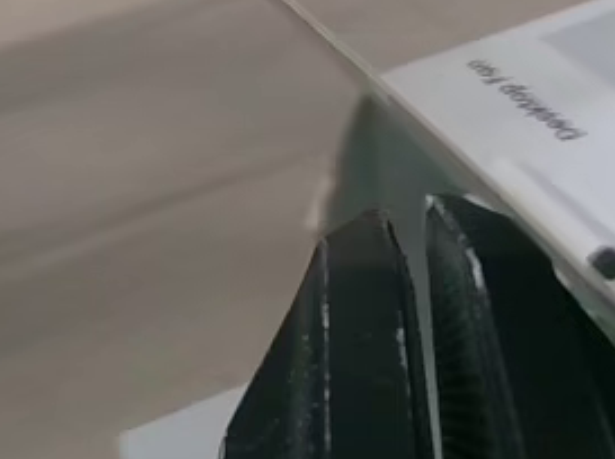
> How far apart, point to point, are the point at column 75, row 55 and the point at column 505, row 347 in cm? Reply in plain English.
distance from the point at column 75, row 55 to the point at column 505, row 347 is roughly 37.4 cm
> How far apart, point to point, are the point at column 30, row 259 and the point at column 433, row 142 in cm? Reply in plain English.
distance from the point at column 30, row 259 to the point at column 433, row 142 is roughly 16.7 cm
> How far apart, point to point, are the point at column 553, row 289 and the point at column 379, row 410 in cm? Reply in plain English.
distance from the point at column 553, row 289 to the point at column 379, row 410 is roughly 2.0 cm
